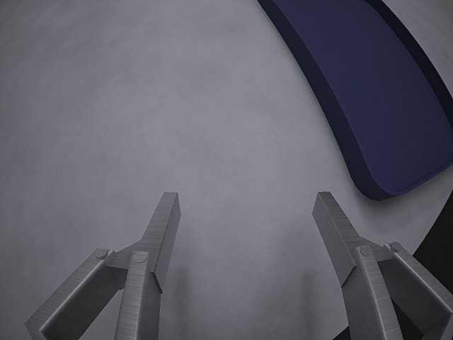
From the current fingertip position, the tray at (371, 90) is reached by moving 11.7 cm to the right, 4.6 cm up and 9.5 cm forward.
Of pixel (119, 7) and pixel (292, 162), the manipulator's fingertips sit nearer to pixel (292, 162).
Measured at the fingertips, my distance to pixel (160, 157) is 7.0 cm.
